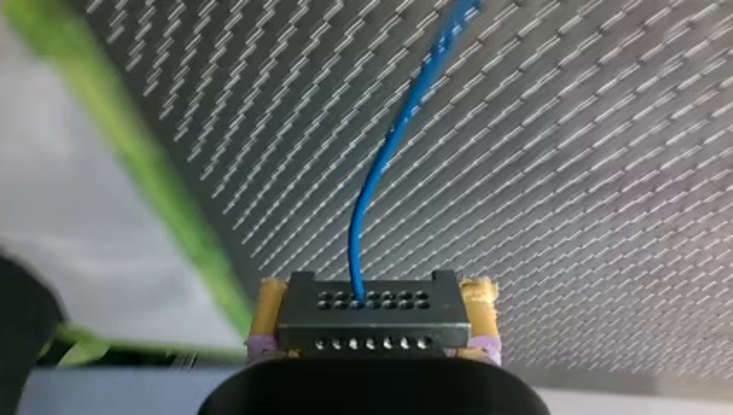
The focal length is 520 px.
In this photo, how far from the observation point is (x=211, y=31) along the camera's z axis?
301 millimetres

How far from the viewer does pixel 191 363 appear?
69.9cm

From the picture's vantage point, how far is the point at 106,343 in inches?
28.72

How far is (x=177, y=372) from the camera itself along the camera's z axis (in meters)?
0.695

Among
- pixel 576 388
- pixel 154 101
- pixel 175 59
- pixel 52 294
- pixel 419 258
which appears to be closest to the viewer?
pixel 175 59

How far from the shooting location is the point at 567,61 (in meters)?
0.277

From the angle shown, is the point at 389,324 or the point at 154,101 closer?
the point at 389,324

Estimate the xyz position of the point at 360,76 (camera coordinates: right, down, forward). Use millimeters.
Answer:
(-5, -86, 307)

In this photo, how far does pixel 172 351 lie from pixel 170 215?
1.056ft

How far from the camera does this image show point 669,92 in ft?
0.922

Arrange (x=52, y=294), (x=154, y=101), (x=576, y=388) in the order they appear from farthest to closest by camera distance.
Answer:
(x=52, y=294) → (x=576, y=388) → (x=154, y=101)

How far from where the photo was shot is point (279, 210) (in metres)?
0.418

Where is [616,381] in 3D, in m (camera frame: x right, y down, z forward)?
(0.254, 0.163, 0.538)

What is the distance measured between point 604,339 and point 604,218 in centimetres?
17.2

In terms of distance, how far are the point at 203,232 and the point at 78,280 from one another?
0.238 m

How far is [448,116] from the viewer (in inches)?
12.53

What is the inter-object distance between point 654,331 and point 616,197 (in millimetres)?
178

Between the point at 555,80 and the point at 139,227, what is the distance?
376 mm

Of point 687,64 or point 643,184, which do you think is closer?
point 687,64

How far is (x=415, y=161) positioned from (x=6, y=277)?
55.3 centimetres

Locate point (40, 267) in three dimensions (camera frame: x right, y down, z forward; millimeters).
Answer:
(-375, 51, 598)

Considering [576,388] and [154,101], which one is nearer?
[154,101]

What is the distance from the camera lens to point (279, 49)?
30.2 centimetres
